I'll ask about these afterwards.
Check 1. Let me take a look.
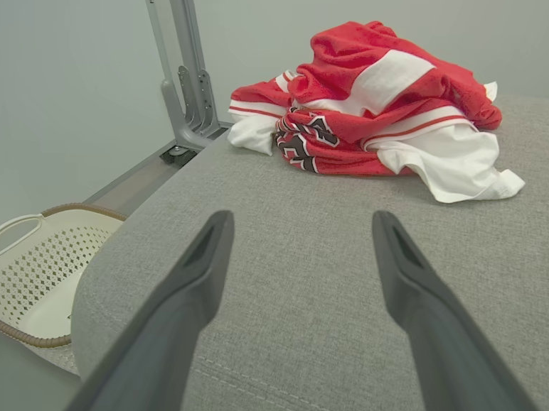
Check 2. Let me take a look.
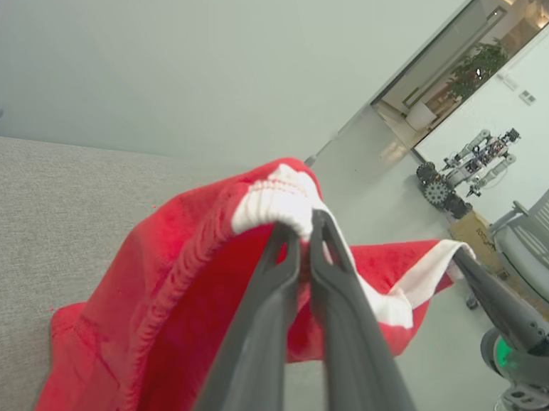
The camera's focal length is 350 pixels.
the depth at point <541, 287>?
It's 1.551 metres away.
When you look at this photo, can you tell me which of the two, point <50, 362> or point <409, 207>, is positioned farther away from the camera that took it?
Point <409, 207> is further.
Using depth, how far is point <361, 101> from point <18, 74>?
It's about 0.793 metres.
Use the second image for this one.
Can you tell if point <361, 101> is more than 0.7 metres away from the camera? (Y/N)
Y
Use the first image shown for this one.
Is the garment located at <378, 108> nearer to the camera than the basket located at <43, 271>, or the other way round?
The closer one is the garment.
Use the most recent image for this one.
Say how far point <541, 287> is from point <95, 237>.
Approximately 1.925 metres.
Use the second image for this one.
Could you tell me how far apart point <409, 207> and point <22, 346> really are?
2.412 metres or so.
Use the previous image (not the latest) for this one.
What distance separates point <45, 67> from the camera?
0.616 metres, roughly.
